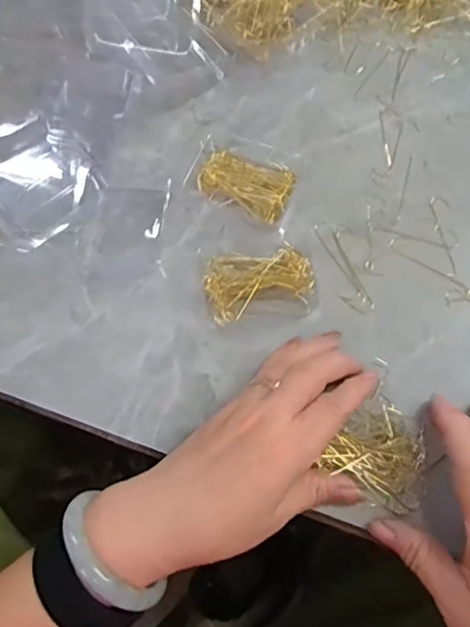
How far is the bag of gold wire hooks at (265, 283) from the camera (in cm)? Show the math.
Endpoints: (204, 295), (312, 269)
Actual size ~ 7.5 cm
Size in the image = sqrt((312 - 204)**2 + (295 - 269)**2) = 111 px
Focal length ~ 560 px
Depth = focal length * actual size / size in the image = 560 * 7.5 / 111 = 37.8 cm
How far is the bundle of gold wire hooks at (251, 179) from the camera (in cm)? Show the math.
Endpoints: (197, 162), (289, 201)
Actual size ~ 7.4 cm
Size in the image = sqrt((289 - 197)**2 + (201 - 162)**2) = 100 px
Depth = focal length * actual size / size in the image = 560 * 7.4 / 100 = 41.4 cm
